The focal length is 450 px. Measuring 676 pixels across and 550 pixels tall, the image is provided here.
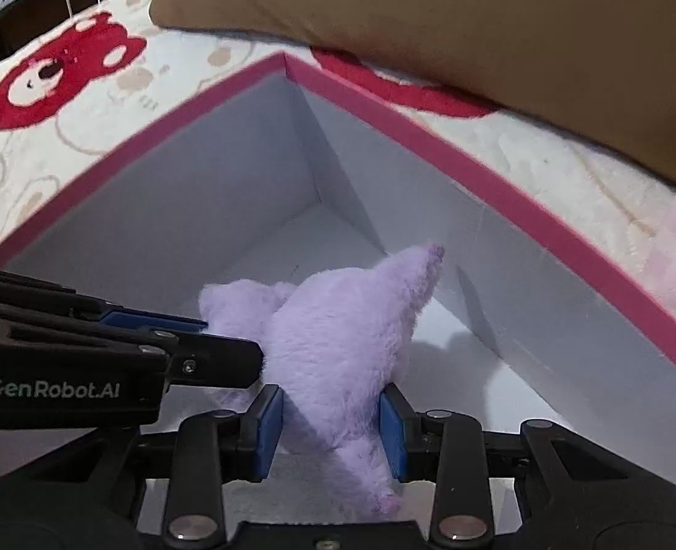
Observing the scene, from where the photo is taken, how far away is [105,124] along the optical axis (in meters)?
0.38

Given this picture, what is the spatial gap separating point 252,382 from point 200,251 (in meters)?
0.12

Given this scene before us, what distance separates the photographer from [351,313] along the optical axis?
146 mm

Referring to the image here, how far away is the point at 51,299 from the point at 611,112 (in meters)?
0.31

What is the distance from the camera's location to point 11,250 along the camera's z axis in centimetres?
16.3

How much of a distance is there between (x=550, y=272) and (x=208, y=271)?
18.5cm

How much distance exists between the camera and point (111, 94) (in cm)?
40.4

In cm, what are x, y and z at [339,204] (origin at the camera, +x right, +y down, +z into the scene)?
(0.1, -4.1, 26.2)

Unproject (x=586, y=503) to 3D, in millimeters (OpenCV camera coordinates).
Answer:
(38, 34, 56)

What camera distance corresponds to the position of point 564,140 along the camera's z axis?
274mm

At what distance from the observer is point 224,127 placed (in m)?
0.20

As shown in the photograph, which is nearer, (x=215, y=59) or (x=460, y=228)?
(x=460, y=228)

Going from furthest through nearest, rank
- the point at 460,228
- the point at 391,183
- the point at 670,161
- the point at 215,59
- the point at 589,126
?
the point at 215,59 > the point at 589,126 > the point at 670,161 > the point at 391,183 > the point at 460,228

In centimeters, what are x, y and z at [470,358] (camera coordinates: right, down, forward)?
(6.6, 4.1, 21.9)

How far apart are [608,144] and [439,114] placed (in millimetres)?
121

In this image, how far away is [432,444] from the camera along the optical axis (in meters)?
0.10

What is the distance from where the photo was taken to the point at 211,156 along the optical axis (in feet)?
0.69

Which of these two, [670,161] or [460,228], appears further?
[670,161]

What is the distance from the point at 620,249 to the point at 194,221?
9.25 inches

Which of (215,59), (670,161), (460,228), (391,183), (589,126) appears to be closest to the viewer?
(460,228)

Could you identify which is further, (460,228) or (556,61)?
(556,61)

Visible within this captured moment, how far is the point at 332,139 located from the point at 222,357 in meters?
0.12

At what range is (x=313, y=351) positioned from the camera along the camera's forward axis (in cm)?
14.1
